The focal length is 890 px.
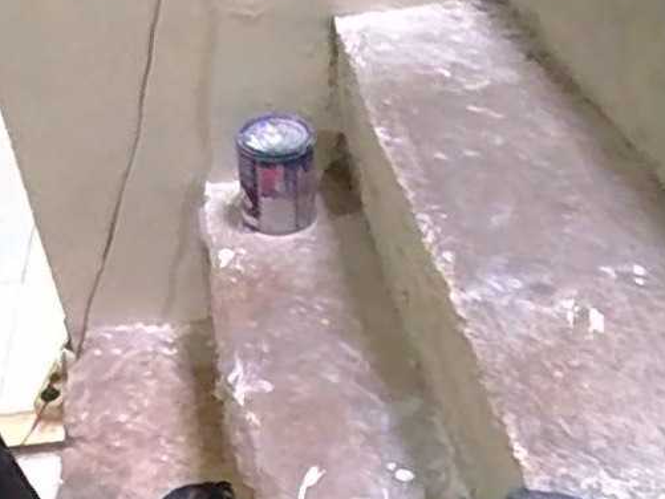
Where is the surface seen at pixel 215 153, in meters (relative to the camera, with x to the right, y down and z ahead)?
(-0.163, -0.134, 1.257)

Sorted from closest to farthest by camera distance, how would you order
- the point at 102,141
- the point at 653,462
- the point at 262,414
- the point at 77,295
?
the point at 653,462
the point at 262,414
the point at 102,141
the point at 77,295

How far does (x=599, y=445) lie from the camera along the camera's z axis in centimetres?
65.3

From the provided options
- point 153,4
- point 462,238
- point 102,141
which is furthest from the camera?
point 102,141

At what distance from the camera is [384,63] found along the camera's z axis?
1.088m

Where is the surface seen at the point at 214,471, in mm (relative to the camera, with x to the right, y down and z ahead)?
(-166, 313, 1245)

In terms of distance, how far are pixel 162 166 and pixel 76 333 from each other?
35.1 cm

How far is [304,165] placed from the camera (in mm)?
1194

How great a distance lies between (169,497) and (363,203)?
1.561 feet

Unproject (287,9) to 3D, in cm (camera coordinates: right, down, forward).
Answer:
(-5.7, -30.6, 115.3)

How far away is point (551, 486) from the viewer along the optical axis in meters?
0.646

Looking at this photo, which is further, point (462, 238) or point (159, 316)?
point (159, 316)

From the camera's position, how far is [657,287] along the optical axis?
2.504ft

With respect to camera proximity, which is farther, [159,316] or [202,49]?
[159,316]

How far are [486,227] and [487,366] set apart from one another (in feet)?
0.508

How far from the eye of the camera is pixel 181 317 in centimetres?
143.8

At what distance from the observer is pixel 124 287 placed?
142.7cm

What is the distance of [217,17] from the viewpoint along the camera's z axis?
1140 mm

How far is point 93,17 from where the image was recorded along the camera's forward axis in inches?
44.52

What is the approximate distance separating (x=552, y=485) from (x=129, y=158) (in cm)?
85.3

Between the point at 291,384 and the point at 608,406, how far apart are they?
0.428 m

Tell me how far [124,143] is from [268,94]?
0.760 ft

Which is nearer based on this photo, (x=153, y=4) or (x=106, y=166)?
(x=153, y=4)
